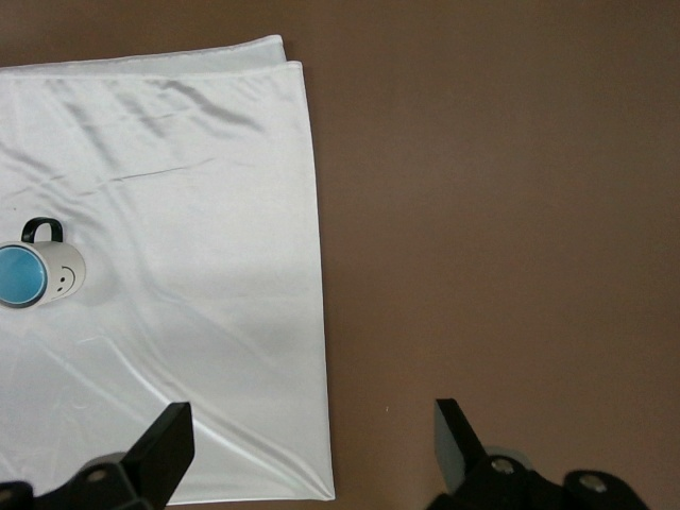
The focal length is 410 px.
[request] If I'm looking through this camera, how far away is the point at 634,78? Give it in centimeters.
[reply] ~58.8 cm
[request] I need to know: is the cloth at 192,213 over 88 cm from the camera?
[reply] no
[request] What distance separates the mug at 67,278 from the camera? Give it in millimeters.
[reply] ~586 mm
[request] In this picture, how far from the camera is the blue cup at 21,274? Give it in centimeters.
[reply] ~54.1 cm
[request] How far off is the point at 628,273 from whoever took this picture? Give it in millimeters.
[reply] ~619 mm
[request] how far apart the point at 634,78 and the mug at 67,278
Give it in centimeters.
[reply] ~86.7 cm
